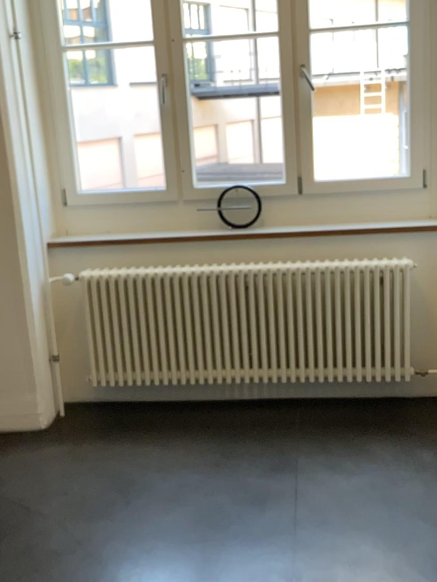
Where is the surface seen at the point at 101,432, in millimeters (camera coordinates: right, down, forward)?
(-567, 686, 3989)

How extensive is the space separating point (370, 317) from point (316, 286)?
1.02 feet

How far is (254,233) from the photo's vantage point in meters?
4.12

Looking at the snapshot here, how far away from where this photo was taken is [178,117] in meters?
4.13

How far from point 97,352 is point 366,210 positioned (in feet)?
5.03

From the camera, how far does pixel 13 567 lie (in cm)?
285

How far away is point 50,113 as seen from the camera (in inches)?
163

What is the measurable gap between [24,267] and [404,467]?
1943mm

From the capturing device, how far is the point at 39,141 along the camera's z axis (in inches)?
163

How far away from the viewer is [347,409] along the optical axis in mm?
4043

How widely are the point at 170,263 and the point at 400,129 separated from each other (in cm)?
133

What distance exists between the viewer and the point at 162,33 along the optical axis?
157 inches

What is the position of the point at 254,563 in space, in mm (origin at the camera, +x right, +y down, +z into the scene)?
(123, 920, 2790)

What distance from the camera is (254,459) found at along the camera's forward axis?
3.58m

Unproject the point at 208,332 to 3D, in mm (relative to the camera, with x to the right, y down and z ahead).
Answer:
(-48, 207, 4067)

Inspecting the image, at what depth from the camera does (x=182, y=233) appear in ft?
13.6
